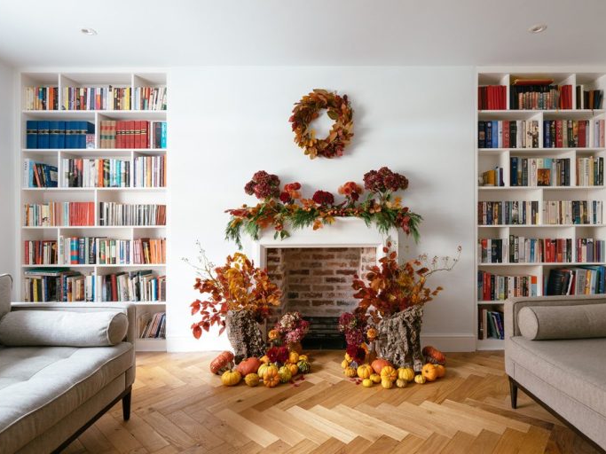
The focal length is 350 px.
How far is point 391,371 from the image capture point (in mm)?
2413

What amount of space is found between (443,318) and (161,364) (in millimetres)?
2368

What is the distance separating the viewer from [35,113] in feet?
10.3

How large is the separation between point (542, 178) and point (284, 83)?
238cm

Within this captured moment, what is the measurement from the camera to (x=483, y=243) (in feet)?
10.0

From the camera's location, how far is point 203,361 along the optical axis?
2.88 m

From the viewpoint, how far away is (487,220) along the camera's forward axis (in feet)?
9.97

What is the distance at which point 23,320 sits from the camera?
6.10ft

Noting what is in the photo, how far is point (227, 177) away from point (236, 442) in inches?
79.5

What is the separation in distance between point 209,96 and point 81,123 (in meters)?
1.15

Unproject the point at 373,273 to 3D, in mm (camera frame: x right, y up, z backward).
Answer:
(527, -348, -2630)

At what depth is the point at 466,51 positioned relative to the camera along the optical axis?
2.75 m

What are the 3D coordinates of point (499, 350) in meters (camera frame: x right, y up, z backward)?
(1.70, -1.07, -3.02)

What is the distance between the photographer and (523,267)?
3172mm

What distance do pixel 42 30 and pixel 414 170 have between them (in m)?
2.96

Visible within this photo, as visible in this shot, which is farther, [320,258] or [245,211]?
[320,258]

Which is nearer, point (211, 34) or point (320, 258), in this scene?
point (211, 34)

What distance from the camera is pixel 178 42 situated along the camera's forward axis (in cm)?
266

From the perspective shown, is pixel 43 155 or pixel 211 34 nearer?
pixel 211 34

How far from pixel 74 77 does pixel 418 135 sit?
10.0 ft

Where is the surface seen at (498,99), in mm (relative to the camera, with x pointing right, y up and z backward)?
(1697, 1105, -3019)
